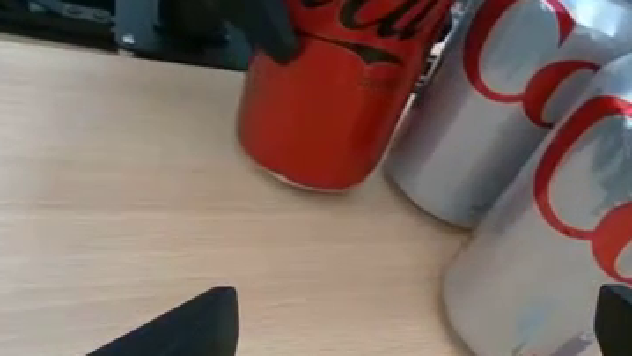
what is distance of point <219, 279> to the camera
Answer in a sentence.
Answer:
Point <219, 279> appears at a camera distance of 198 mm.
What's the distance to point <375, 282> from the camera position? Answer in a sentence.
Answer:
The range from the camera to point <375, 282> is 220 mm.
Less than 300 mm between the lens and point <588, 131>?
Answer:
Yep
Between point <495, 296> and point <370, 178>, which is nearer the lens? Answer in a sentence.
Answer:
Of point <370, 178> and point <495, 296>, the lower depth value goes to point <495, 296>.
Give an estimate of the distance between point <588, 131> and point <412, 110>. Answer in a sentence.
Answer:
A straight line from point <588, 131> to point <412, 110> would be 108 mm long.
If I'm looking through this camera, how far away is point <85, 101>? Answer in a sentence.
Answer:
Point <85, 101> has a depth from the camera of 236 mm.
160 mm — is point <412, 110> closer than that to the camera?
Answer:
Nope
Length of the straight line joining point <495, 296> and point <85, 101>? Answer in a sentence.
Answer:
A string stretched from point <495, 296> to point <85, 101> would measure 176 mm.
